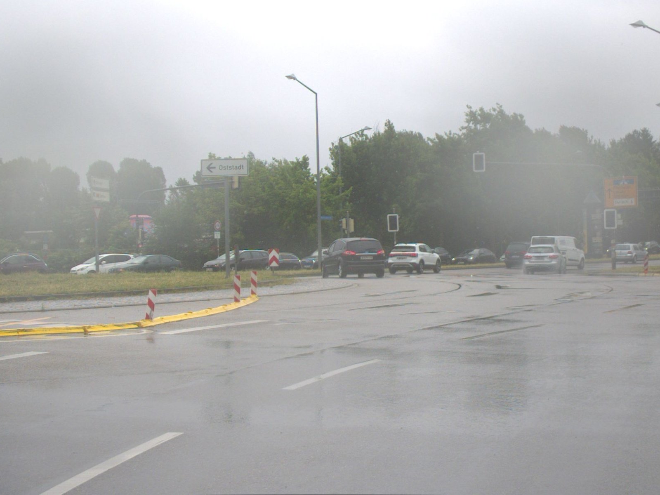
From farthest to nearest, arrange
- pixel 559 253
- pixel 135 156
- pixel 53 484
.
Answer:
pixel 559 253
pixel 135 156
pixel 53 484

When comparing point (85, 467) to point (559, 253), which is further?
point (559, 253)

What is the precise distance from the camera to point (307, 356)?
26.5 m

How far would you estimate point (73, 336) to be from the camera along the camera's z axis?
65.3 ft

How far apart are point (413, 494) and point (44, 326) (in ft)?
46.8

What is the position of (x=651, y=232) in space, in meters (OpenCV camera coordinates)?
(15.74, -0.75, 69.51)

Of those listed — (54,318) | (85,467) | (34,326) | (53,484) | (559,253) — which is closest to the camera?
(53,484)

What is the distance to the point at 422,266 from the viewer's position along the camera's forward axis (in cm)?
7182

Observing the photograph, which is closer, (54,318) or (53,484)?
(53,484)

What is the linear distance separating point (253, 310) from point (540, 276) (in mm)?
41789

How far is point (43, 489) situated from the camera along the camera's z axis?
8.35 m

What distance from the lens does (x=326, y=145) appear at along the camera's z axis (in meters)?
36.9

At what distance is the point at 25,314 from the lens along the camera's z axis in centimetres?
2428

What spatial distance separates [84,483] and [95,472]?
646mm

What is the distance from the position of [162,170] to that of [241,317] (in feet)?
45.1

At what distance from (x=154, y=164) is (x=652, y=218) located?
3866 centimetres

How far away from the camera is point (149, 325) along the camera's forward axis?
827 inches

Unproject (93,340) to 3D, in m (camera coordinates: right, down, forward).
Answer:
(-3.18, 1.24, 18.95)

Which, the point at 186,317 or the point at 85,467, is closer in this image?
the point at 85,467

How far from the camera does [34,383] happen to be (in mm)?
14098

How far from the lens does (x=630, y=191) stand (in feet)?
229

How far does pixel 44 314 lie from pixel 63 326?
10.1 feet

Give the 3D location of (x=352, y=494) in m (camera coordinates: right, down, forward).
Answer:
(0.13, 1.43, 8.24)
